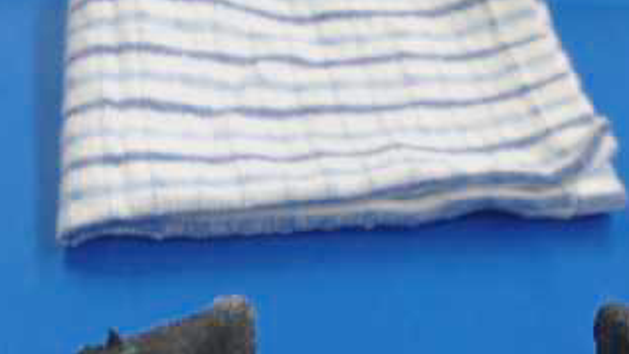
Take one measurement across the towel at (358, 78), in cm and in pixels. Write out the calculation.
Physical size ~ 18.5 cm
Endpoints: (64, 95), (570, 67)
Size in the image = sqrt((570 - 64)**2 + (95 - 67)**2) = 507 px
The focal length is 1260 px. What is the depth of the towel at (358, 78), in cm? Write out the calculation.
Distance from the camera = focal length * physical size / size in the image = 1260 * 18.5 / 507 = 46.0 cm
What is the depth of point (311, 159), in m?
0.428
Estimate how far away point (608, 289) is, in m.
0.420
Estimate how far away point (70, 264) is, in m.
0.405
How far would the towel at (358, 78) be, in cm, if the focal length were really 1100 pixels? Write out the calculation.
Distance from the camera = focal length * physical size / size in the image = 1100 * 18.5 / 507 = 40.1 cm
